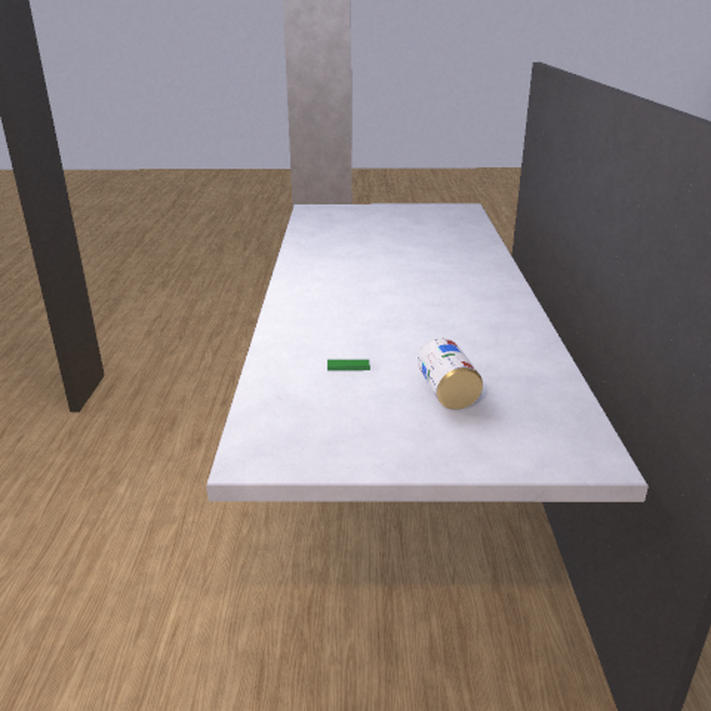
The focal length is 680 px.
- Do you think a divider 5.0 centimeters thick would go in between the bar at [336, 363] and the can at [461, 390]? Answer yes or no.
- Yes
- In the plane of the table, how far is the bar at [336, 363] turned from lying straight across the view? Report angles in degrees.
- 0°
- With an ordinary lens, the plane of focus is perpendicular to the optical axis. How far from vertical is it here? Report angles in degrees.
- 28°
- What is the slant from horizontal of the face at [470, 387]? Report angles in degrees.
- 90°
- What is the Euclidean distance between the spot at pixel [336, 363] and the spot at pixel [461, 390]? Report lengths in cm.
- 23.8 centimeters
